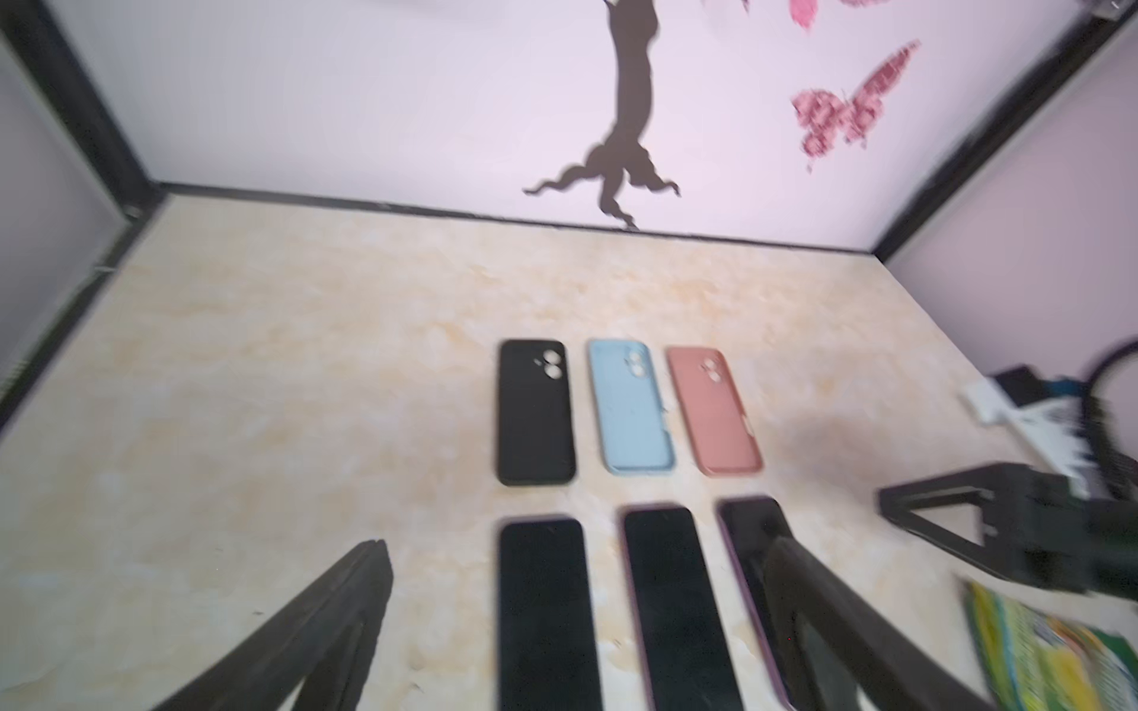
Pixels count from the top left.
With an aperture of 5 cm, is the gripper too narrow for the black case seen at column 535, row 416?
Yes
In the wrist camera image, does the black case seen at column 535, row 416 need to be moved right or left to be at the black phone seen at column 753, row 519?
Right
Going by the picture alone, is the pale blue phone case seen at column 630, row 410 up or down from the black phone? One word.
Up
